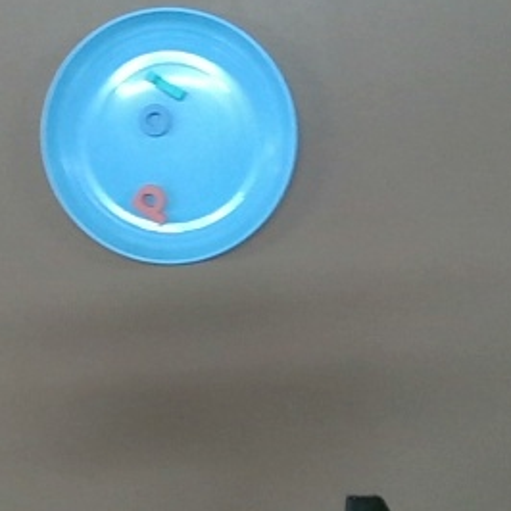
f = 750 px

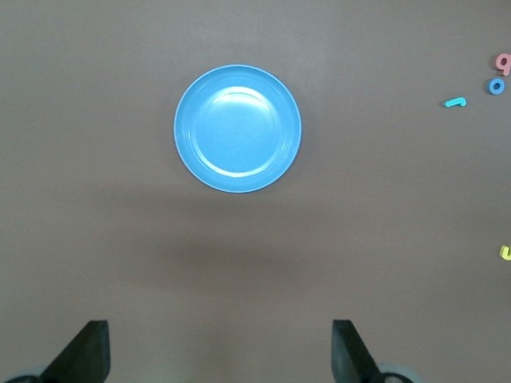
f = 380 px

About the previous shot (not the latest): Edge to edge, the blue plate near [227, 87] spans 19.8 centimeters.
